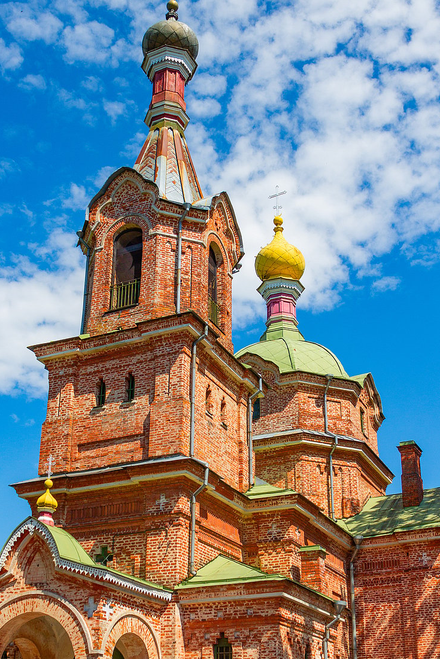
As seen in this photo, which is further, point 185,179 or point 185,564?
point 185,179

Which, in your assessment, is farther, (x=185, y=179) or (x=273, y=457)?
(x=273, y=457)

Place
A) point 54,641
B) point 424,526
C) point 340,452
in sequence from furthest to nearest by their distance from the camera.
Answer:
point 340,452 > point 424,526 > point 54,641

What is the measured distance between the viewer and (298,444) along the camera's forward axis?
79.2 feet

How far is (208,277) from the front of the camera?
19956 mm

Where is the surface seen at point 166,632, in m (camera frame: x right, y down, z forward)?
(-1.04, 5.87, 15.07)

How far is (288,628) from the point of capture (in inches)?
592

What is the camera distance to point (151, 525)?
16.0m

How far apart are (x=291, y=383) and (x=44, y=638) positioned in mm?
12045

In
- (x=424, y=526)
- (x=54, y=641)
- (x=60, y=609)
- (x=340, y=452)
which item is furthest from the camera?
(x=340, y=452)

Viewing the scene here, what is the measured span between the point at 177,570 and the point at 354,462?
10.5 m

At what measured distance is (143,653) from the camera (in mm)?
14611

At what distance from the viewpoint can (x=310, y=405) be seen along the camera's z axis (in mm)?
25300

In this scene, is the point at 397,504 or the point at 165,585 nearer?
the point at 165,585

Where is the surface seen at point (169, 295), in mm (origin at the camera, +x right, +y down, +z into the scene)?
(-1179, -774, 18578)

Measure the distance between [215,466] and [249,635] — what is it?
13.8 ft

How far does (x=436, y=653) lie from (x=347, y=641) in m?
2.29

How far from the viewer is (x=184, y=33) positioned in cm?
2271

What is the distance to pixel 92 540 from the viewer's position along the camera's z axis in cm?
1673

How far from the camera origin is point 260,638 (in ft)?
47.9

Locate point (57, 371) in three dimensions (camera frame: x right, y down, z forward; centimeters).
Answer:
(-386, 100, 1886)

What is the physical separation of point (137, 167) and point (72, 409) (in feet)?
22.1

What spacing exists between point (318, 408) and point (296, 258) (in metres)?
7.40
